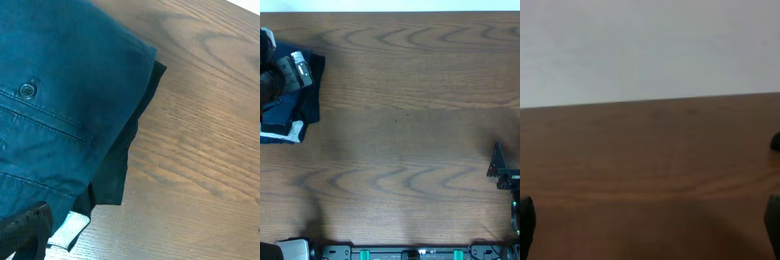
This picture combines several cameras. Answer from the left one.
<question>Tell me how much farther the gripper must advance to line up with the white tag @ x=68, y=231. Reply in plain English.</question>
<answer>The remaining forward travel before the fingers are even with the white tag @ x=68, y=231 is 0.112 meters.</answer>
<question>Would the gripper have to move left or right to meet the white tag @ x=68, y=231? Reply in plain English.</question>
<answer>Aligning the TCP with the white tag @ x=68, y=231 requires a shift to the left.</answer>
